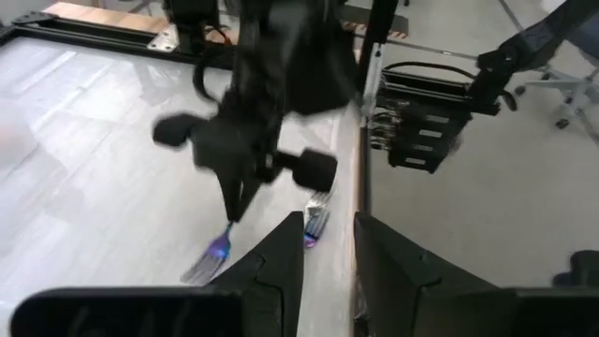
Tell me the distance from the viewpoint to the tines located at 201,270.
13.7 inches
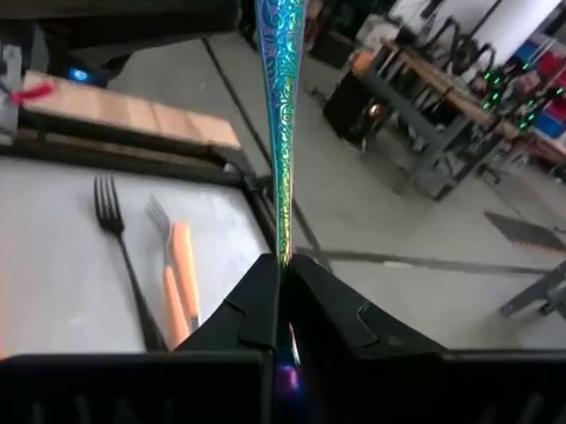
Tell me the distance from the viewpoint to the dark-tined fork located at 119,242.
14.3 inches
